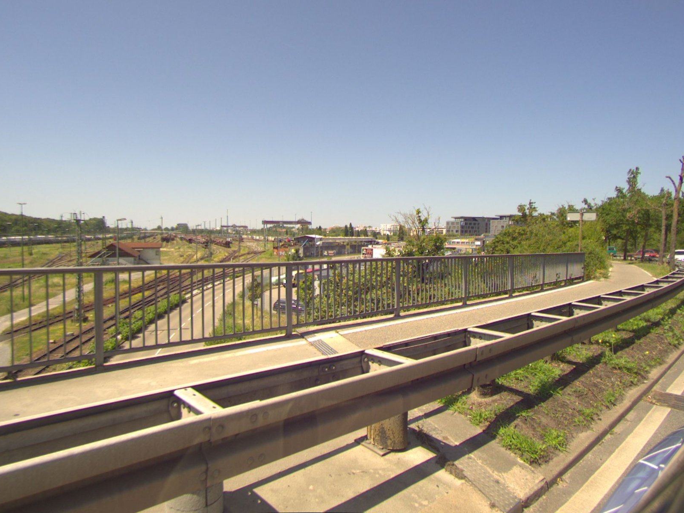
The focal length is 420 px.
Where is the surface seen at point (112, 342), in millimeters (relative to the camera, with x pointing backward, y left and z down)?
(-31862, 17820, 6419)

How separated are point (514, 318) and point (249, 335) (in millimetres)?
30632

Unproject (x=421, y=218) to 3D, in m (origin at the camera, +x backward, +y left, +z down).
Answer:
(-18.90, -3.46, -1.61)

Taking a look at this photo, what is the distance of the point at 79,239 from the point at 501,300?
45647 millimetres

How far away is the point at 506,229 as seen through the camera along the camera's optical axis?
163 ft

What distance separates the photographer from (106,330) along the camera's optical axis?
133 ft

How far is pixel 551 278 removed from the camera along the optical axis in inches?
513

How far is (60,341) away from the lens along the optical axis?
1416 inches

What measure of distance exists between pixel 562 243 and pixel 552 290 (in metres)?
5.92

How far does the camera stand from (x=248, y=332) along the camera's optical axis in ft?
123

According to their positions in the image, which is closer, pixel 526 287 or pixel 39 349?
pixel 526 287

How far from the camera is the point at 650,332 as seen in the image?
21.7 feet

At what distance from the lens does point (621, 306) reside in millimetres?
5643

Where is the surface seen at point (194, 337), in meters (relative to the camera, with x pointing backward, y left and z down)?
(-37.76, 13.45, 7.08)

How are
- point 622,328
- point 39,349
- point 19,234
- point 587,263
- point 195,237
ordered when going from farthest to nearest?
point 195,237
point 19,234
point 39,349
point 587,263
point 622,328

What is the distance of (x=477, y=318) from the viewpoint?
746 cm

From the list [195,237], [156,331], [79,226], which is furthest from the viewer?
[195,237]

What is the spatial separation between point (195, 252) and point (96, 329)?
2656 cm

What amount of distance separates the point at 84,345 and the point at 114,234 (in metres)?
9.47

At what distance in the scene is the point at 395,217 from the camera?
752 inches

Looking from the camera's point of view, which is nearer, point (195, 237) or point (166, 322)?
point (166, 322)

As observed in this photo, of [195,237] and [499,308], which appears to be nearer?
[499,308]

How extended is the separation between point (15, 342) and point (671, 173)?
4706cm
